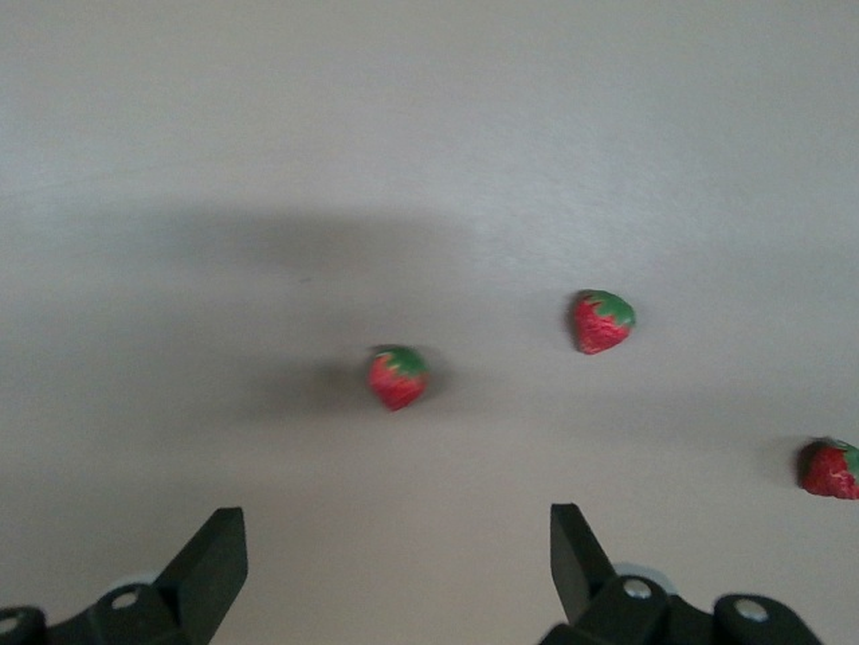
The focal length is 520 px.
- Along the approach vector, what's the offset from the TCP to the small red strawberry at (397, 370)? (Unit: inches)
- 4.8 inches
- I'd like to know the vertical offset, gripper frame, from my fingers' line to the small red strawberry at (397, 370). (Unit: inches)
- 0.8 inches up
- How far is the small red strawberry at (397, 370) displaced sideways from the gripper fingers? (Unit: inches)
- 0.3 inches to the left
